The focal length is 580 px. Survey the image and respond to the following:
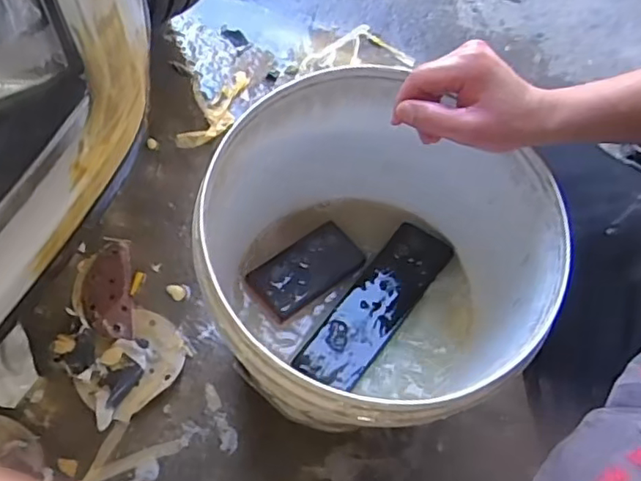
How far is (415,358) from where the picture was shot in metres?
0.649

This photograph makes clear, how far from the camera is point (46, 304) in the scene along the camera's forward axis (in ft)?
2.542

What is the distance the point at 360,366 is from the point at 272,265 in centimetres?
15.8

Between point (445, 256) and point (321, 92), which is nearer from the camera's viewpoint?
point (321, 92)

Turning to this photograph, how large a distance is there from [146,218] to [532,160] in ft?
1.830

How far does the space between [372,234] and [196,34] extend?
564mm

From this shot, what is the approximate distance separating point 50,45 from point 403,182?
1.369ft

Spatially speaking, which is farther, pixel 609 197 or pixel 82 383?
pixel 82 383

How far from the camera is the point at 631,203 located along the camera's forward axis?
23.91 inches

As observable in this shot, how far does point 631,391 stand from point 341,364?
0.321 m

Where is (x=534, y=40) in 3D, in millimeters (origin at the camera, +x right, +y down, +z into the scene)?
(403, -378, 1120)

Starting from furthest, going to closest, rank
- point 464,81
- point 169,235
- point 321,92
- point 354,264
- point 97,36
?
point 169,235 > point 354,264 > point 321,92 > point 464,81 > point 97,36

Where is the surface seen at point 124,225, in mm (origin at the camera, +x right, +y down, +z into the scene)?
(-292, -22, 854)

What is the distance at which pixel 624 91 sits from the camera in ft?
1.558

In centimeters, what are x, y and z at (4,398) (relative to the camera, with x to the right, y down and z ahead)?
(-40.7, 20.4, 73.0)

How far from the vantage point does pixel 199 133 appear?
0.921m

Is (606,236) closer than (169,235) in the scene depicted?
Yes

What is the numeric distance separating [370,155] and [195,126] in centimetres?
39.9

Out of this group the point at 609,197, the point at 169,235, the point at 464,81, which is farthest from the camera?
the point at 169,235

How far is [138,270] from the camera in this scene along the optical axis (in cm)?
81.6

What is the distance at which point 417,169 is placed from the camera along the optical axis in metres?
0.681

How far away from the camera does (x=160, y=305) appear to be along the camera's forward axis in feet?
2.649

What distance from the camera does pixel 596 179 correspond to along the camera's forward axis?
628mm
